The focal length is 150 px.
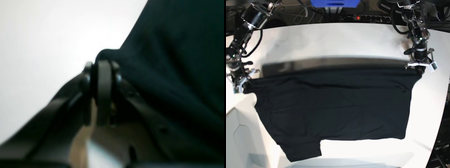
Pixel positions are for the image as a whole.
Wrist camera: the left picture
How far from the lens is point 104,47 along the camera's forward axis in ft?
0.612

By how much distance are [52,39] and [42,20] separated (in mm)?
30

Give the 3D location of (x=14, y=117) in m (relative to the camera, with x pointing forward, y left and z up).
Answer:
(0.142, 0.096, -0.033)

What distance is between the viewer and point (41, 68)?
0.527 ft

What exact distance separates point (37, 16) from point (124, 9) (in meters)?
0.114

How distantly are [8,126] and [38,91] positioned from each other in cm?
4.3

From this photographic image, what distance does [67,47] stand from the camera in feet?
0.576

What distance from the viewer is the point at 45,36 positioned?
17.3 cm

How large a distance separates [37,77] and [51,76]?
0.014 meters

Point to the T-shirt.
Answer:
(196,47)

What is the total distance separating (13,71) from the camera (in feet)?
0.503

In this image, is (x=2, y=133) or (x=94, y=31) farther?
(x=94, y=31)

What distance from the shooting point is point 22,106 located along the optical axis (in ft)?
0.482

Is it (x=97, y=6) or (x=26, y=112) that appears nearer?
(x=26, y=112)

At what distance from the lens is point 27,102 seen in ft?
0.489

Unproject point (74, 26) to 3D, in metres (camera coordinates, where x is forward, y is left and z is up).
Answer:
(0.186, 0.047, 0.072)

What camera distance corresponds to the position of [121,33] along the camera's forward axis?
197mm
